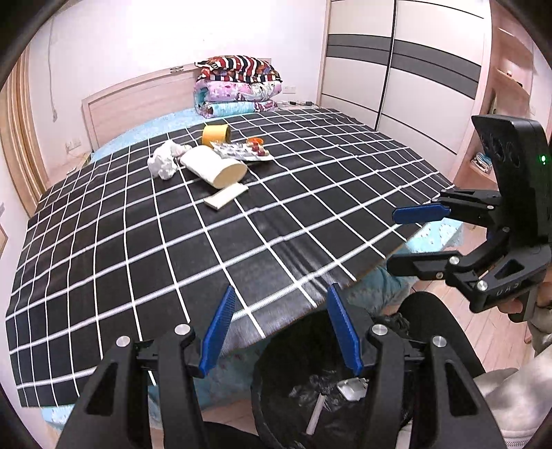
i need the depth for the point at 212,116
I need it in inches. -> 52.6in
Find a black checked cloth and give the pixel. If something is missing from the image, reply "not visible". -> 172,262
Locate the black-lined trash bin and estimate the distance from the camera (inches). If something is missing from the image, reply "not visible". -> 276,366, 9.4in
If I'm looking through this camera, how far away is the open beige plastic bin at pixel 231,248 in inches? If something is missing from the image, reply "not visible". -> not visible
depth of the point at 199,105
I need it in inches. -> 57.5in
